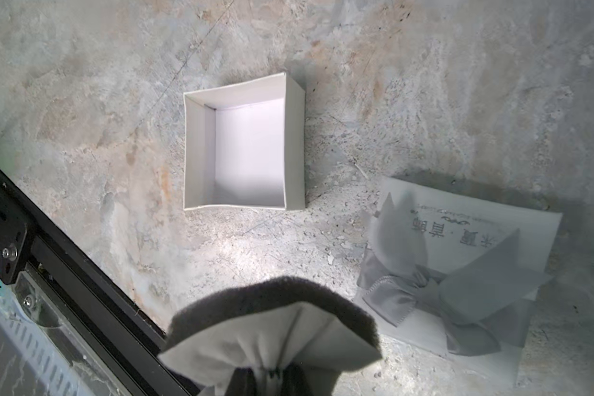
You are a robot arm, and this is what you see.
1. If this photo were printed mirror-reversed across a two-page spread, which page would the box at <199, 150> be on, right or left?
right
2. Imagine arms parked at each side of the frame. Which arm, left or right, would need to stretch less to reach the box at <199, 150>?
left
